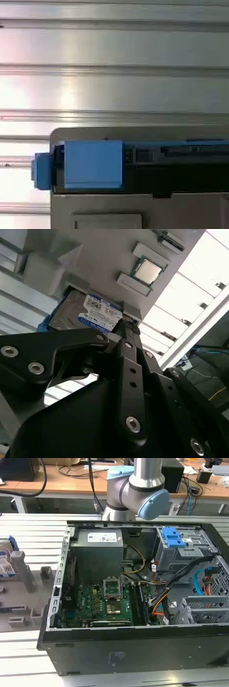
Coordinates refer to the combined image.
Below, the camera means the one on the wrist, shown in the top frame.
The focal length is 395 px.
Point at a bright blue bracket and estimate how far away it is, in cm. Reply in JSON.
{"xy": [93, 165], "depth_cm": 17.6}
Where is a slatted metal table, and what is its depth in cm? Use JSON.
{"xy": [156, 10], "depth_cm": 34.2}
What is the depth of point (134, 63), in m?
0.340
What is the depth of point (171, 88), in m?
0.339
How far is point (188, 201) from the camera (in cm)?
32.6
